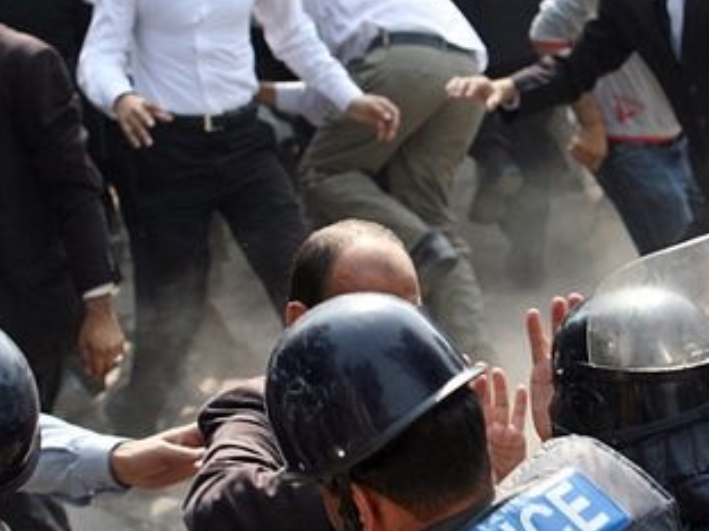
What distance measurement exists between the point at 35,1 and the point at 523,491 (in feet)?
18.3

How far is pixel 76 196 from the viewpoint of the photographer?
7.15 m

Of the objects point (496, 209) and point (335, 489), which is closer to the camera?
point (335, 489)

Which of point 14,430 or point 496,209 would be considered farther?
point 496,209

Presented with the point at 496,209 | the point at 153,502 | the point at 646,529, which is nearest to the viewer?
the point at 646,529

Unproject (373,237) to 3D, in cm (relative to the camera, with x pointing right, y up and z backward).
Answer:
(4, 5, -477)

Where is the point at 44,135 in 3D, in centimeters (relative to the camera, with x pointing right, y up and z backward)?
(-86, 36, -704)

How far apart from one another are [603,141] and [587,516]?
4788mm

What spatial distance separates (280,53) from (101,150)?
1325 mm

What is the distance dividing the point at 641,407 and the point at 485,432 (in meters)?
0.52

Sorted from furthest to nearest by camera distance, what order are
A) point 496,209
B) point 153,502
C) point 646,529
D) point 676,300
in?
point 496,209
point 153,502
point 676,300
point 646,529

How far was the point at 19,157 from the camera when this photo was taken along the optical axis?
7094 mm

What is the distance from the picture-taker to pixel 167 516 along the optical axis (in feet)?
25.9

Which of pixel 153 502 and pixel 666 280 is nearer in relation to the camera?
pixel 666 280

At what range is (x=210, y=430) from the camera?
4.52 meters

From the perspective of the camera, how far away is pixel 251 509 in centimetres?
416

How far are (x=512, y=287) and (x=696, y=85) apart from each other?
2151mm

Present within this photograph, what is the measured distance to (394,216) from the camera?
27.3ft

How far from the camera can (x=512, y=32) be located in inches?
383

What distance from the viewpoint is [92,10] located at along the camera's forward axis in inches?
346

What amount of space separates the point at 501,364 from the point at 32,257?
2006 millimetres

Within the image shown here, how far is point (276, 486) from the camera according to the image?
4.14 meters

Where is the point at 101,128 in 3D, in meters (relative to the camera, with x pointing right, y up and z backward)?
(-0.91, 0.50, -9.15)
